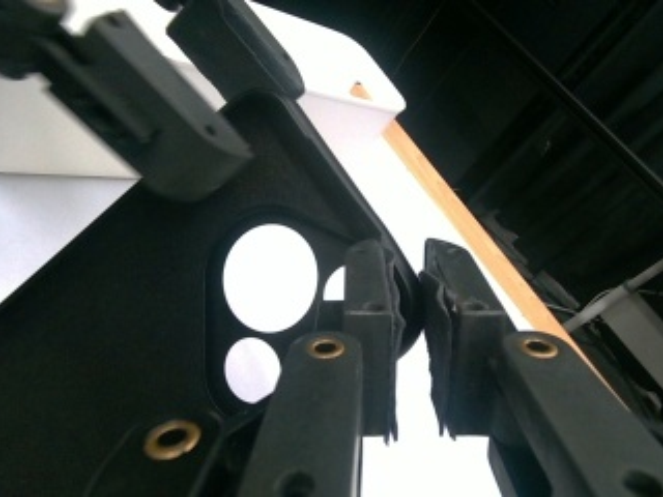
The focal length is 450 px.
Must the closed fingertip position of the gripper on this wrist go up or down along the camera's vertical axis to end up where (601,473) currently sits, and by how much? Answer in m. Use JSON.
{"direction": "down", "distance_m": 0.017}

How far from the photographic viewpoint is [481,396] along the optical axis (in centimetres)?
7.7

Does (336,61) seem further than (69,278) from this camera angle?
Yes

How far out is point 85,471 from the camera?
96 mm

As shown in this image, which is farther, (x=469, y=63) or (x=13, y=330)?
(x=469, y=63)

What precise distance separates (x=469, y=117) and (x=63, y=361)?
5.133 feet

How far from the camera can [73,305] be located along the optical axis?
9.8 cm

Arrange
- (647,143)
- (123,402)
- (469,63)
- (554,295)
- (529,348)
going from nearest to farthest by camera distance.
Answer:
1. (529,348)
2. (123,402)
3. (469,63)
4. (647,143)
5. (554,295)

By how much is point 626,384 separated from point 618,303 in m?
0.52

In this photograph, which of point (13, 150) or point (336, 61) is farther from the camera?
point (336, 61)

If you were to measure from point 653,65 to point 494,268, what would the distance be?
1.67m

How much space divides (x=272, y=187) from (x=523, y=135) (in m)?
1.49

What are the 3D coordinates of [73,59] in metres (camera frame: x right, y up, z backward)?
(-0.049, 0.037, -0.090)

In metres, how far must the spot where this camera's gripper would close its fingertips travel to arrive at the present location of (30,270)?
0.20

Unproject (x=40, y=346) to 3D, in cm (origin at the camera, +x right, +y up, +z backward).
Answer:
(-6.0, -2.0, -9.7)

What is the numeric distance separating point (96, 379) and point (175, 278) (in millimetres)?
25

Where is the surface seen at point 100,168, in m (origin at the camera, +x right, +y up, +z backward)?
(-0.135, 0.047, -0.273)

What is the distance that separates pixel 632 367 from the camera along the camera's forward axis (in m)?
1.78

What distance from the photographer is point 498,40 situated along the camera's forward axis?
3.846ft

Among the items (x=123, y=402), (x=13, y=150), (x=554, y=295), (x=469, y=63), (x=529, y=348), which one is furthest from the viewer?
(x=554, y=295)

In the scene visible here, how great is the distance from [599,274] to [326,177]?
2.14m

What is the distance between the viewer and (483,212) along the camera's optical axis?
210.6 centimetres

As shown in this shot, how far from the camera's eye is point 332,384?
61 millimetres

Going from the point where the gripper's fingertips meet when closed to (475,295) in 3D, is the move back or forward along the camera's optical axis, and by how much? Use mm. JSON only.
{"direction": "back", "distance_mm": 32}

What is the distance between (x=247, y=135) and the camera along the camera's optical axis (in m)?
0.10

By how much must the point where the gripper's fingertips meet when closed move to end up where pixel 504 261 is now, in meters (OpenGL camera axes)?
(0.187, -0.009, -0.405)

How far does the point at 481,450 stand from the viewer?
0.29m
